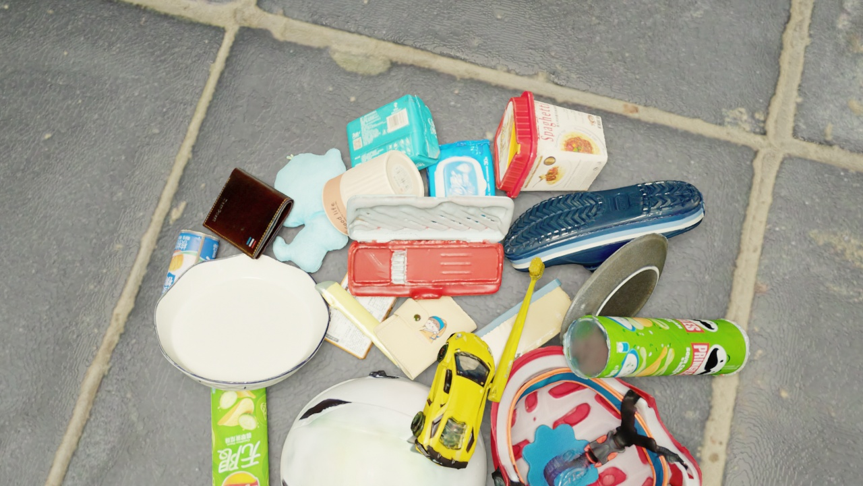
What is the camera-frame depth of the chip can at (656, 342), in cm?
72.3
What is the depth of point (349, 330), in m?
0.816
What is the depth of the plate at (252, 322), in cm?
77.2
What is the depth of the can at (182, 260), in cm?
83.0
